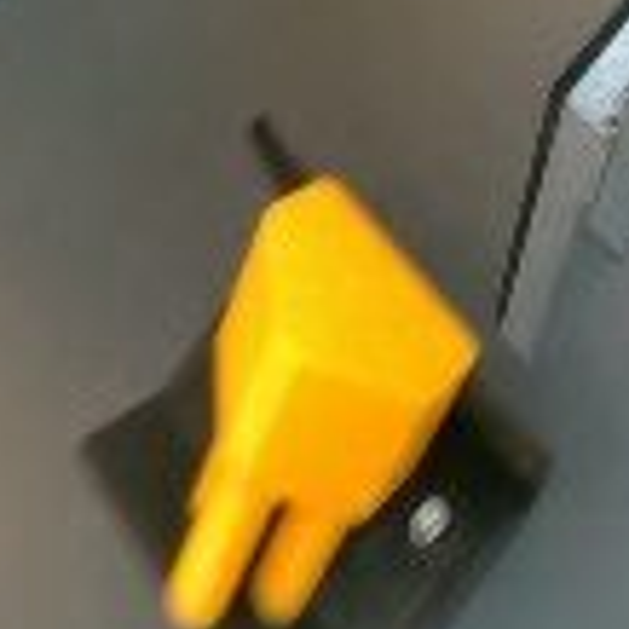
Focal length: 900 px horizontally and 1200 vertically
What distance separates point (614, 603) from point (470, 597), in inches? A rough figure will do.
roughly 2 in
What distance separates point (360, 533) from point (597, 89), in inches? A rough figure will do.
roughly 9 in
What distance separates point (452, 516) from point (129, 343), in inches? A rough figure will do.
roughly 5 in
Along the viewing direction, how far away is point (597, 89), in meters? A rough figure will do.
Approximately 0.11 m.
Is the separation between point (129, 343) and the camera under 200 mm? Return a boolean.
false
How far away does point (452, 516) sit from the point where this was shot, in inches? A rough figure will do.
About 13 in from the camera.
